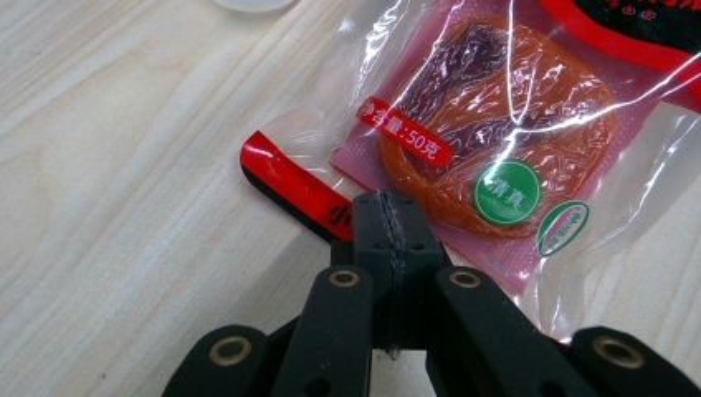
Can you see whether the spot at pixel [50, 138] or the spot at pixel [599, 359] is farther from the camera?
It's the spot at pixel [50, 138].

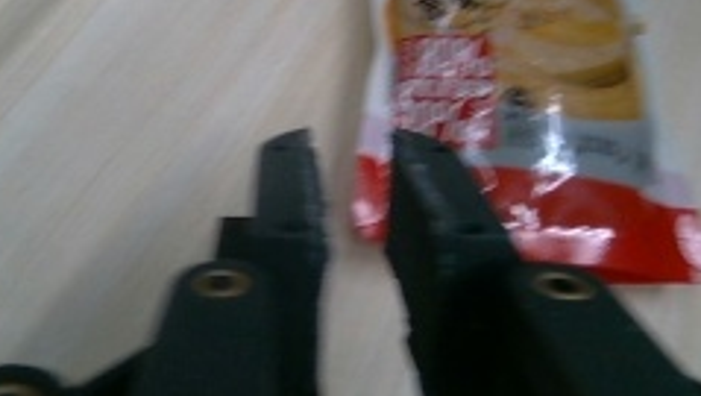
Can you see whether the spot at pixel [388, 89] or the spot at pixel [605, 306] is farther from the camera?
It's the spot at pixel [388, 89].

